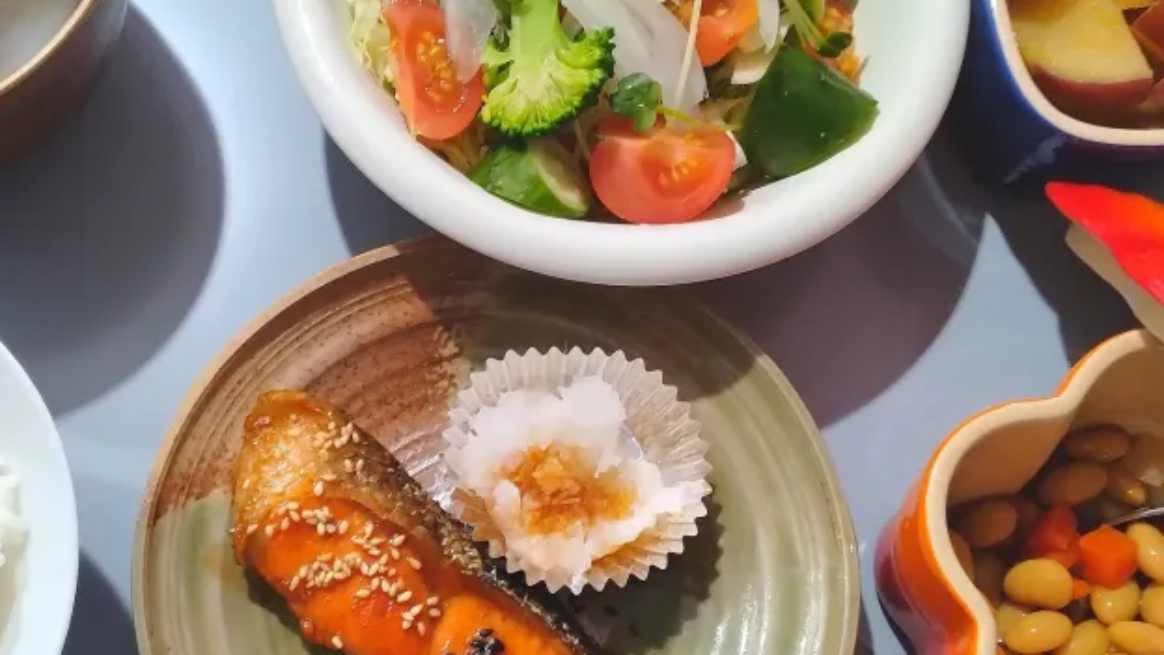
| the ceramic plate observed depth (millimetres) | 372 |
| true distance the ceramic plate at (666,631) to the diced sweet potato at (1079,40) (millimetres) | 153 |
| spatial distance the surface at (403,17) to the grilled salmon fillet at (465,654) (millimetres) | 131 |
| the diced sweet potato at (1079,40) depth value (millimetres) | 378 |
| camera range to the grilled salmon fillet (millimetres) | 351 |
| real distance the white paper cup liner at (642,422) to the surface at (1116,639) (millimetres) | 106 |
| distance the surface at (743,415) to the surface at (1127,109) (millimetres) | 105 |
